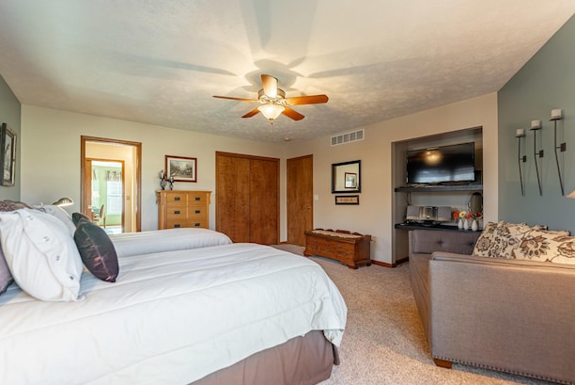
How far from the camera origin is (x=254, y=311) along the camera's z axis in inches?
51.1

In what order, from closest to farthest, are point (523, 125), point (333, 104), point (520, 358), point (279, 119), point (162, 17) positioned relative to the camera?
point (520, 358)
point (162, 17)
point (523, 125)
point (333, 104)
point (279, 119)

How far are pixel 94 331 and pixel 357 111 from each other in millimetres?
3756

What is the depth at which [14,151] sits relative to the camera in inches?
126

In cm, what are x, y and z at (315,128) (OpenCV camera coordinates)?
(51, -117, 476)

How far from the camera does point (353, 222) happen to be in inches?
189

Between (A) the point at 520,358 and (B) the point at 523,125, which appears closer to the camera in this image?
(A) the point at 520,358

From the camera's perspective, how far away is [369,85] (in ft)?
9.58

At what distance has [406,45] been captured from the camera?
2.19 meters

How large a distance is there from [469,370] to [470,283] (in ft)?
2.05

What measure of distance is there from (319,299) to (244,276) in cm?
51

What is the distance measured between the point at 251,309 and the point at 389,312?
1.86 meters

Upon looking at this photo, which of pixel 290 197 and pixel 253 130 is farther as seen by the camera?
pixel 290 197

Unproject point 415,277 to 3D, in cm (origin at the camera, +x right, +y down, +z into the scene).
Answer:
(122, 81, 246)

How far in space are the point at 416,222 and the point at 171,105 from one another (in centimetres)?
404

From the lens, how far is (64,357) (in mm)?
881

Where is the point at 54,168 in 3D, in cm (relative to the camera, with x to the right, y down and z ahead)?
(-340, -34, 379)

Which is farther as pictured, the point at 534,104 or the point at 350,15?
the point at 534,104

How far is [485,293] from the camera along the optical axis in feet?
5.15

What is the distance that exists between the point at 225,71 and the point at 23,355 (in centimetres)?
246

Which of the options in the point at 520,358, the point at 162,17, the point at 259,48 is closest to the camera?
the point at 520,358

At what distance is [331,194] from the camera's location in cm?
521

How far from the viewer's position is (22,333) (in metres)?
0.86
